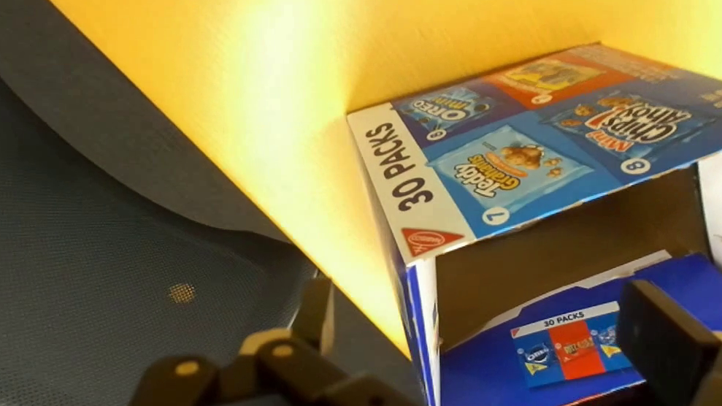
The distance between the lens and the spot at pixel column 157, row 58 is 43.7 cm.
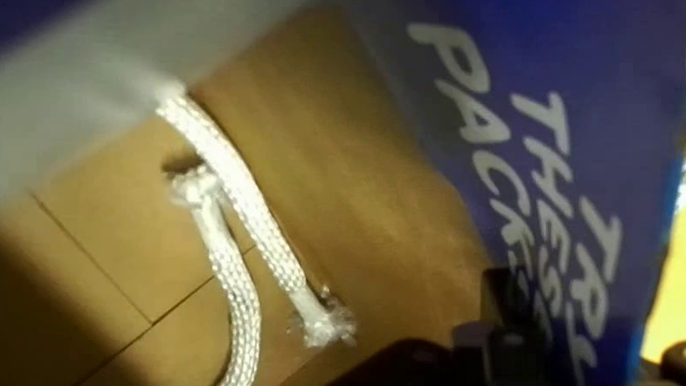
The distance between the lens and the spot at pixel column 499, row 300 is 14.7 cm.
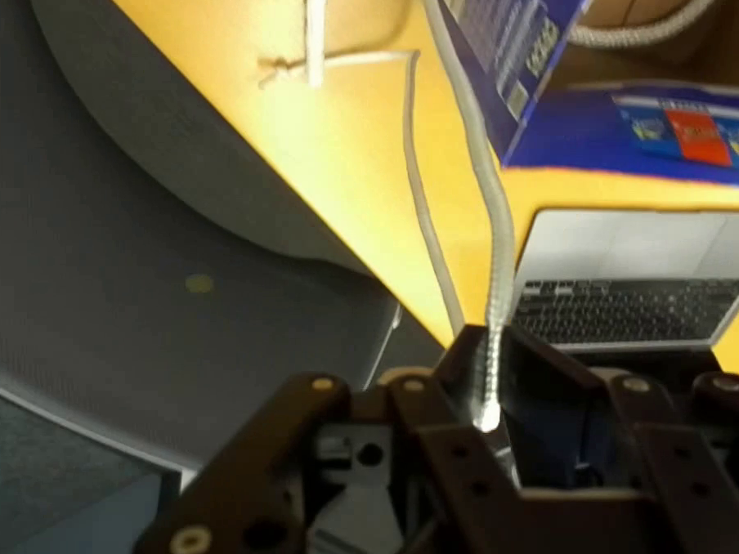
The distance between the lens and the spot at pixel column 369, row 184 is 53.8 cm.
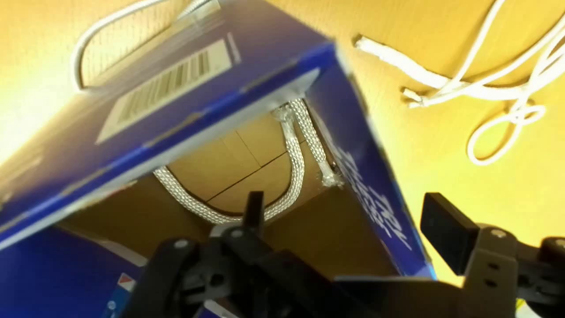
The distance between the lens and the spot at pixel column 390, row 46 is 32.1 cm.
